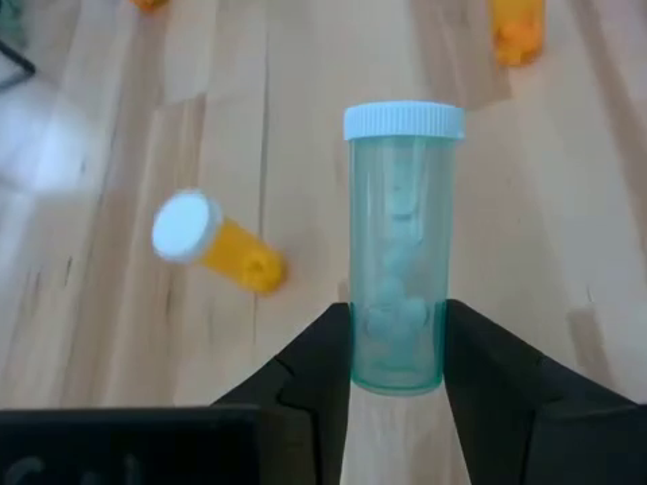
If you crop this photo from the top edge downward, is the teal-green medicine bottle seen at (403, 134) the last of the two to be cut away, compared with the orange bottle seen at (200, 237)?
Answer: No.
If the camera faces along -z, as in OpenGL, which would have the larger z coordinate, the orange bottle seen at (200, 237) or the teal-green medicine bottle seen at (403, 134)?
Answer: The teal-green medicine bottle.
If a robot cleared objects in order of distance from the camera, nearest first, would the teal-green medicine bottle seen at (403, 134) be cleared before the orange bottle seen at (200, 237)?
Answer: Yes.
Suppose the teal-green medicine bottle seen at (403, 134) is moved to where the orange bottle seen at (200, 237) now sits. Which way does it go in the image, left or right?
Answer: Left.
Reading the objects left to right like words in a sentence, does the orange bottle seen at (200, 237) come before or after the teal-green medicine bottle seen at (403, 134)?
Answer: Before.
